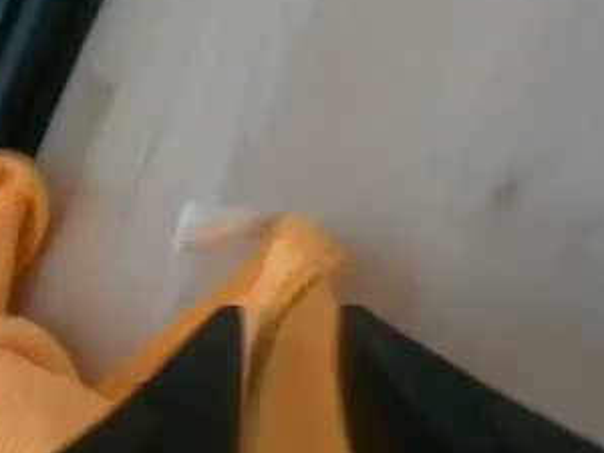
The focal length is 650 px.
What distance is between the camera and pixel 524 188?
13.6 centimetres

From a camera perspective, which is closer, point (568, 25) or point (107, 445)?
point (107, 445)

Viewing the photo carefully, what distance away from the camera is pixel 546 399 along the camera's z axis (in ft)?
0.43

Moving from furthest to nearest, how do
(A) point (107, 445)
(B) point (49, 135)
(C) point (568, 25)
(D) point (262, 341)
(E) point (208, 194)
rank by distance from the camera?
(B) point (49, 135) > (E) point (208, 194) > (C) point (568, 25) > (D) point (262, 341) > (A) point (107, 445)

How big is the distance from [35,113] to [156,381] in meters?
0.13

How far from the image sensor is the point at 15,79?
17.5cm

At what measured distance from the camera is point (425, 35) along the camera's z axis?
0.15m

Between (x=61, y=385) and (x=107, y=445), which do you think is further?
(x=61, y=385)

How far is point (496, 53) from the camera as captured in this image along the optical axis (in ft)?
0.46

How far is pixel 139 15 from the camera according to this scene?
17.7 centimetres

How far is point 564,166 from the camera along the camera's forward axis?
0.13 meters

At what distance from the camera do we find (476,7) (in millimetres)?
144

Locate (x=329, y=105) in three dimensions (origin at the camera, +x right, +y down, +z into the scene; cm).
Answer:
(0.6, -2.8, 15.4)

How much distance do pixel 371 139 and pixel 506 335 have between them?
1.98 inches

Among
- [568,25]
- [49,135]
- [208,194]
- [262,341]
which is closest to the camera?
[262,341]

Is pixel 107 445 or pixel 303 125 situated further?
pixel 303 125

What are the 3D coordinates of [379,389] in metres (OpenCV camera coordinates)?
(0.009, 0.020, 0.083)

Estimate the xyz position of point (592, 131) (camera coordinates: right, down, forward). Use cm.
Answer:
(5.6, -1.8, 13.3)

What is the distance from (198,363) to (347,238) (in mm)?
73

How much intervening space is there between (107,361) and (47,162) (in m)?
0.06

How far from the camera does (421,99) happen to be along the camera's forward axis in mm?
146

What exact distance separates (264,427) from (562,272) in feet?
0.21

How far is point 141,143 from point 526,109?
9.5 centimetres
